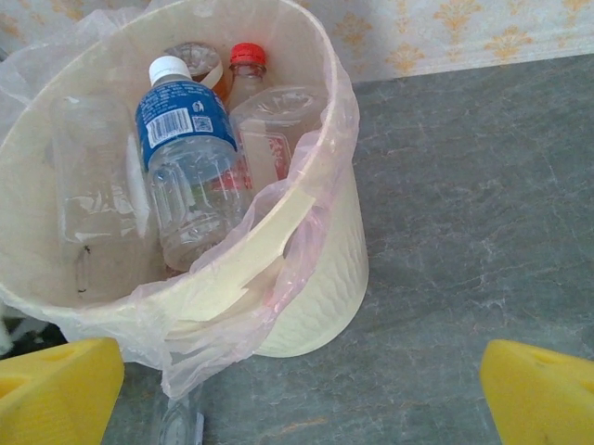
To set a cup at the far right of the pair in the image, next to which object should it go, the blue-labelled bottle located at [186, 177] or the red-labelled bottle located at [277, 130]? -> the red-labelled bottle
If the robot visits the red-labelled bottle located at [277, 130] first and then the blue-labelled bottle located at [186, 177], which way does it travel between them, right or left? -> left
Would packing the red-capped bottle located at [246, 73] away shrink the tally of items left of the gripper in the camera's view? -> yes
